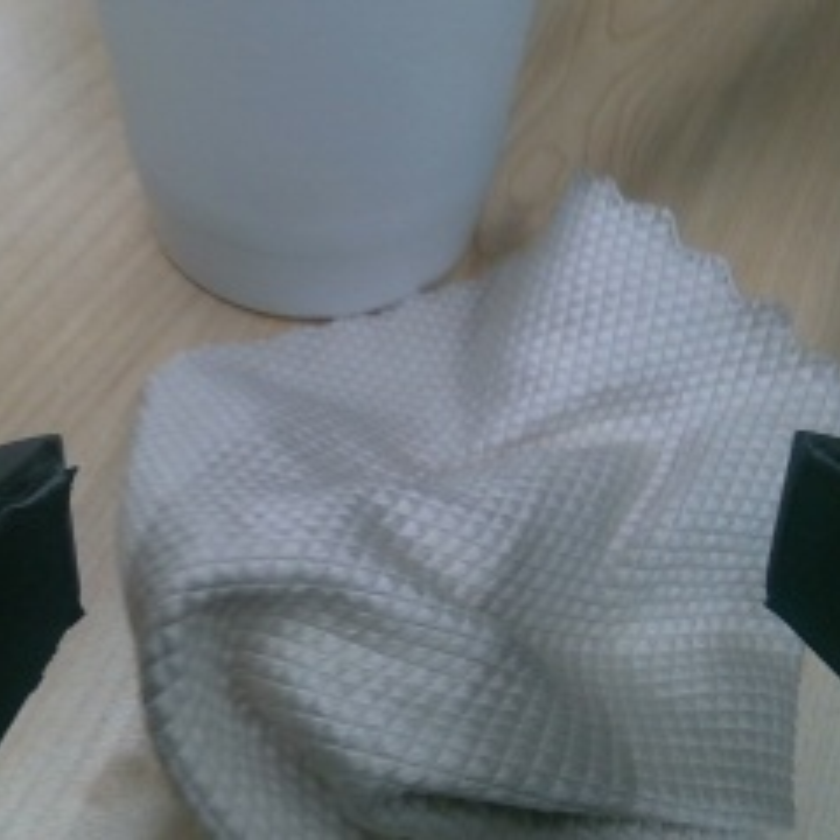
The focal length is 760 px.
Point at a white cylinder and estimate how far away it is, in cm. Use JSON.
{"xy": [316, 110], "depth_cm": 12.5}
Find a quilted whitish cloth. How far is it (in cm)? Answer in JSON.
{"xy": [456, 481], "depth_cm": 12.9}
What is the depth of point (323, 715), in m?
0.10
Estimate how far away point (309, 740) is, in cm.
10.5
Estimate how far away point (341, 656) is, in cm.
10.8
